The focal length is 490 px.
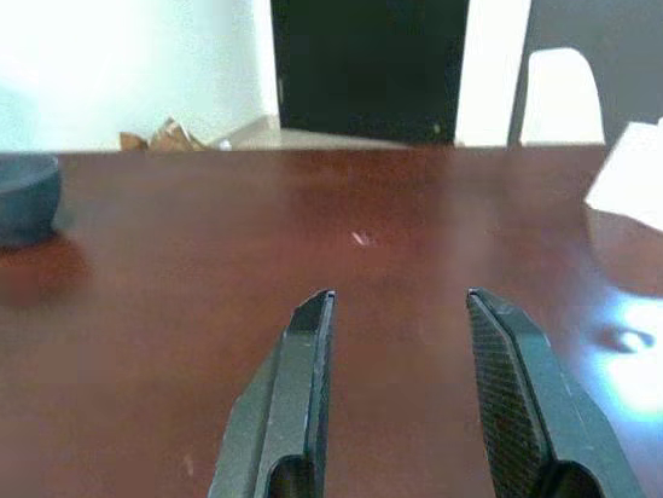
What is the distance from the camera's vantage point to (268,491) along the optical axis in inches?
2.49

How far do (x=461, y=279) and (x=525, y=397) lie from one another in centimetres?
28.9

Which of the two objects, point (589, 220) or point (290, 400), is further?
point (589, 220)

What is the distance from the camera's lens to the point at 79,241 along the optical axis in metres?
0.447

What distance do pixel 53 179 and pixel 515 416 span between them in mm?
503

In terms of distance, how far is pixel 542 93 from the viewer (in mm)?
1095

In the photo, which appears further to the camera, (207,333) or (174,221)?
(174,221)

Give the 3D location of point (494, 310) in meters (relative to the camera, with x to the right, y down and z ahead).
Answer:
(0.031, 0.012, 0.092)

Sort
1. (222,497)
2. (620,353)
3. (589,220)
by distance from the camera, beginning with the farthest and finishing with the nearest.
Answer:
(589,220) → (620,353) → (222,497)

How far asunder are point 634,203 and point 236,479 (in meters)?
0.490

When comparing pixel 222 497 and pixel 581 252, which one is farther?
pixel 581 252

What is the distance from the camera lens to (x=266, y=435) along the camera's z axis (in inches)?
2.71

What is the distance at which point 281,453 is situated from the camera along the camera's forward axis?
66 millimetres

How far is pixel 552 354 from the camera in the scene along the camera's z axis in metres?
0.079

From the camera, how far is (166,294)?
0.364 m

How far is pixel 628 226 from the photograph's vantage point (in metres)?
0.399

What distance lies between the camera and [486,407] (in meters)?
0.090

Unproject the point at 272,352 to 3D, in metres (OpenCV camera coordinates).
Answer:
(-0.010, 0.017, 0.083)

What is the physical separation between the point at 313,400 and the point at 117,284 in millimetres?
347

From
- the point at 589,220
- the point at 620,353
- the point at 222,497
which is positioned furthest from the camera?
the point at 589,220

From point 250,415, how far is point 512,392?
0.041m

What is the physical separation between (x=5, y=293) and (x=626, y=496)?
436 mm

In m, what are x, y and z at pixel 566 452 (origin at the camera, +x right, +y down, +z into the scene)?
(0.032, 0.027, 0.064)
